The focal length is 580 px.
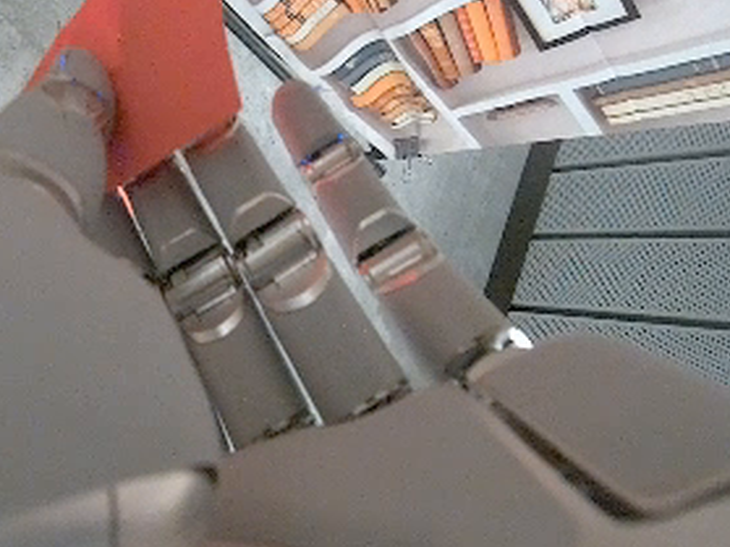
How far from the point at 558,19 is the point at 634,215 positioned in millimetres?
953

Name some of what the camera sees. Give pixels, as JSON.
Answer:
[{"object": "sheet", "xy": [173, 3]}]

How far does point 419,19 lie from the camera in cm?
78.3

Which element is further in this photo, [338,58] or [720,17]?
[338,58]

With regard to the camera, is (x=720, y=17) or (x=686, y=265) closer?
(x=720, y=17)

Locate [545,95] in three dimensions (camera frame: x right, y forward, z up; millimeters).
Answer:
(212, 829, 206)

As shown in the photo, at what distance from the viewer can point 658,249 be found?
151.3 centimetres

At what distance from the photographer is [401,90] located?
3.018 ft

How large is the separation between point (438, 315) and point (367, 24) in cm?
77.1

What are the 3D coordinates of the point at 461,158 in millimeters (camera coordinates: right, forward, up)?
(218, 1584, 264)

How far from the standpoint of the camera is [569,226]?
1652 mm

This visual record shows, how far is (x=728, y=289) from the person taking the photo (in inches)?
55.29

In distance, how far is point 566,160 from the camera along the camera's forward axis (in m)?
1.741

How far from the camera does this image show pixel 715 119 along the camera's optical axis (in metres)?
0.776

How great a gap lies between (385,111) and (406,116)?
3.4 cm

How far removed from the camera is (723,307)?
1.392 meters

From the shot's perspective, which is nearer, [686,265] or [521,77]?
[521,77]

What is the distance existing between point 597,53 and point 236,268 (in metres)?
0.720
